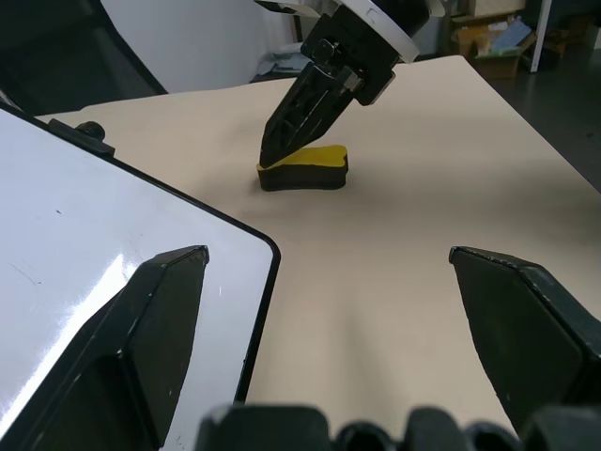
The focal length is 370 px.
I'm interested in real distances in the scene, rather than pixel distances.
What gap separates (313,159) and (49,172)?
0.577 feet

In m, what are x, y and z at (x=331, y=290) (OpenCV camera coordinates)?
(0.017, 0.036, 0.215)

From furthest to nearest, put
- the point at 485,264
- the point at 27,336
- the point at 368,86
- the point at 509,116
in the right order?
1. the point at 509,116
2. the point at 368,86
3. the point at 27,336
4. the point at 485,264

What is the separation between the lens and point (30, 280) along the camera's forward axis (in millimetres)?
131

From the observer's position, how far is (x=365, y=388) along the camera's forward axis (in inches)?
6.54

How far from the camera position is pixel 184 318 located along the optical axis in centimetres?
8.3

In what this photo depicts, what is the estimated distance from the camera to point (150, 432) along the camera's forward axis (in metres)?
0.066

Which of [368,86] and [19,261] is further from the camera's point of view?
[368,86]

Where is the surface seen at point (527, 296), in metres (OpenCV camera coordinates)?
(0.043, 0.013, 0.070)

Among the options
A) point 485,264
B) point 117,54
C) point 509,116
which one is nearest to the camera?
point 485,264

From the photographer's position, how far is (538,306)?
0.067 metres

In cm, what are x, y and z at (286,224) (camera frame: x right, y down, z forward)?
(-1.0, -0.3, 26.8)

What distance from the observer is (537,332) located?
0.067 meters

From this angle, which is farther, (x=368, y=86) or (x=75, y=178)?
(x=368, y=86)

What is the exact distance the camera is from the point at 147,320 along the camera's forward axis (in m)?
0.064

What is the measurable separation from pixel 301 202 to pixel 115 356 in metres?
0.235

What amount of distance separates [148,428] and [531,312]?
73 mm

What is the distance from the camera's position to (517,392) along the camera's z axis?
0.073 metres

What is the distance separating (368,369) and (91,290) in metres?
0.123

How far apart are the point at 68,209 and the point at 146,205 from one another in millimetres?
34

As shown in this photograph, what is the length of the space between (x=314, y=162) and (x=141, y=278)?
22.7 cm

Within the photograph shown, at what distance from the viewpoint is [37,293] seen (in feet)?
0.422

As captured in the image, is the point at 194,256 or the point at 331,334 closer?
the point at 194,256
